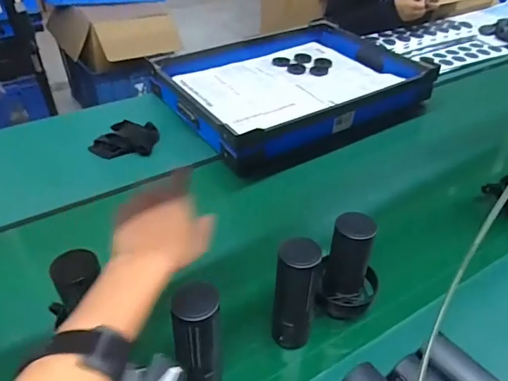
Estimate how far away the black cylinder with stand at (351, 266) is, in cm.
60.7
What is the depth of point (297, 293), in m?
0.544
